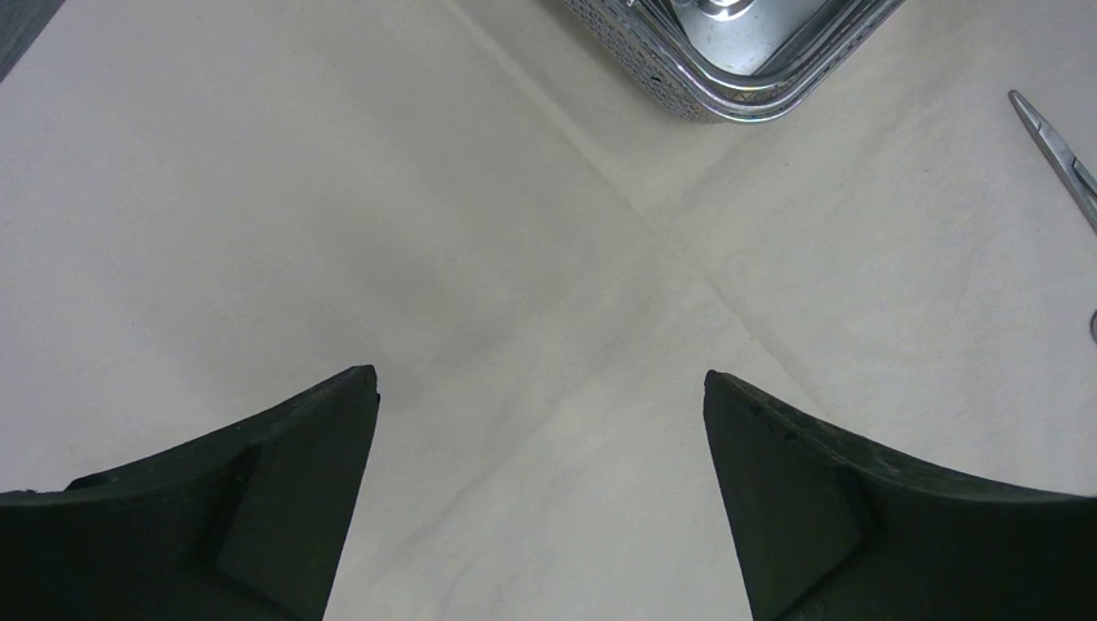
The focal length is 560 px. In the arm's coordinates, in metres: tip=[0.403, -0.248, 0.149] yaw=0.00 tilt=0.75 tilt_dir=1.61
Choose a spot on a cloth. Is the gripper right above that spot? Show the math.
Cloth: pixel (325, 186)
Spot straight below the gripper: (551, 319)
Error right in the image: about -0.109 m
Error up in the image: about 0.064 m
Image right, in the arm's axes = (cos(yaw), sin(yaw)) = (cos(0.00), sin(0.00)) = (1.000, 0.000)
Image up, in the arm's axes = (-sin(yaw), cos(yaw)) = (0.000, 1.000)
Move = error right * image right + error up * image up = -0.109 * (1.000, 0.000) + 0.064 * (0.000, 1.000) = (-0.109, 0.064) m
Goal = tip + move = (0.403, -0.248) + (-0.109, 0.064) = (0.294, -0.184) m
Distance to move = sqrt((-0.109)^2 + 0.064^2) = 0.126 m
Lined up (within 0.02 m)? 0.126 >= 0.02, so no
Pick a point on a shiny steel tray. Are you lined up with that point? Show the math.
Shiny steel tray: pixel (736, 54)
Spot straight below the gripper: (551, 319)
Error right in the image: about 0.083 m
Error up in the image: about 0.120 m
Image right, in the arm's axes = (cos(yaw), sin(yaw)) = (cos(0.00), sin(0.00)) = (1.000, 0.000)
Image up, in the arm's axes = (-sin(yaw), cos(yaw)) = (0.000, 1.000)
Move = error right * image right + error up * image up = 0.083 * (1.000, 0.000) + 0.120 * (0.000, 1.000) = (0.083, 0.120) m
Goal = tip + move = (0.403, -0.248) + (0.083, 0.120) = (0.486, -0.128) m
Distance to move = sqrt(0.083^2 + 0.120^2) = 0.146 m
Lined up (within 0.02 m)? 0.146 >= 0.02, so no
